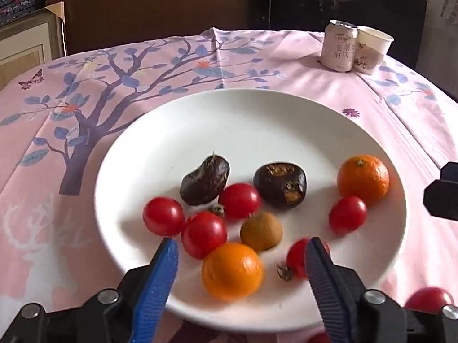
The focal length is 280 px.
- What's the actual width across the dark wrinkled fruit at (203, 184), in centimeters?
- about 2.6 centimeters
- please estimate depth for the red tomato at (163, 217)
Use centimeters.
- about 18.4 centimeters
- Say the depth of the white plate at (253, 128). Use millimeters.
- about 300 millimeters
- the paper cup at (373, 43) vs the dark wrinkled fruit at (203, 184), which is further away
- the paper cup
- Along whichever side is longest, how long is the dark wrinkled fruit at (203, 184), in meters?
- about 0.044 meters
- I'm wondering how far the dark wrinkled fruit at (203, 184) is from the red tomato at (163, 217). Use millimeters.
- about 38 millimeters
